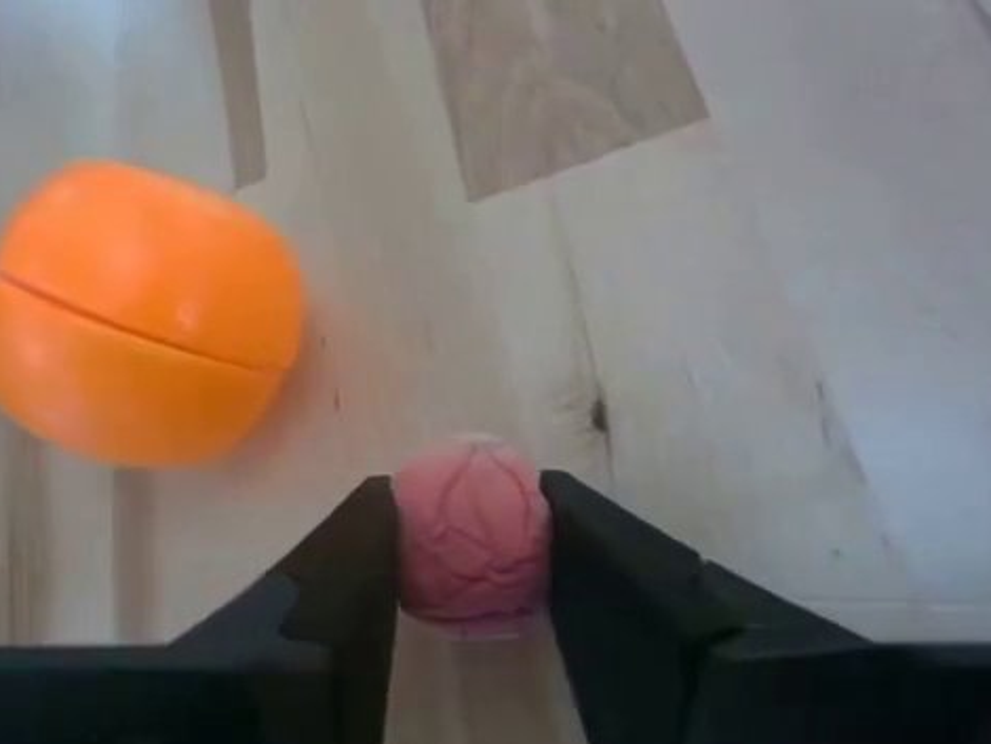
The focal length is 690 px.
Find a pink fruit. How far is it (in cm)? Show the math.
Position in the image: (473, 506)
Opposite edges: (466, 437), (481, 637)
Size in the image = √((481 − 466)² + (637 − 437)²) = 201 px
Physical size ≈ 2.7 cm
Depth = focal length × physical size / size in the image = 690 × 2.7 / 201 = 9.3 cm
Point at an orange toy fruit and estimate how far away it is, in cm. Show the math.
Position in the image: (135, 319)
Opposite edges: (72, 447), (200, 190)
Size in the image = √((200 − 72)² + (447 − 190)²) = 287 px
Physical size ≈ 4.1 cm
Depth = focal length × physical size / size in the image = 690 × 4.1 / 287 = 9.9 cm
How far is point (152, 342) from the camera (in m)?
0.092
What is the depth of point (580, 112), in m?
0.121
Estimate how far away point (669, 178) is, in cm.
11.2
